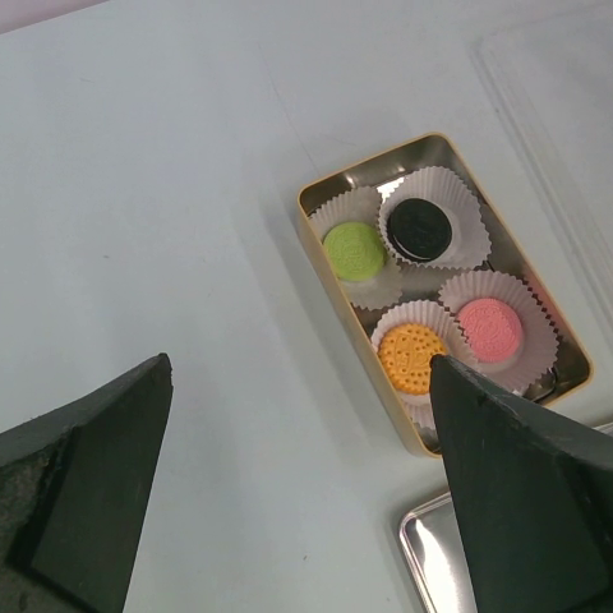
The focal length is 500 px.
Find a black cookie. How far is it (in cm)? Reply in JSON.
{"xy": [422, 225], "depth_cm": 34.9}
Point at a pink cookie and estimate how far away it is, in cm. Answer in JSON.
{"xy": [489, 330], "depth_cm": 33.4}
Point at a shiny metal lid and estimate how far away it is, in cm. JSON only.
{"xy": [431, 568], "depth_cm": 30.5}
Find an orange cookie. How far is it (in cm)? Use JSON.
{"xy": [411, 356], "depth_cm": 32.4}
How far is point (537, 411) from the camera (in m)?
0.099
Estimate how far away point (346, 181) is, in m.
0.346
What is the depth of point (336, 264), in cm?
35.3
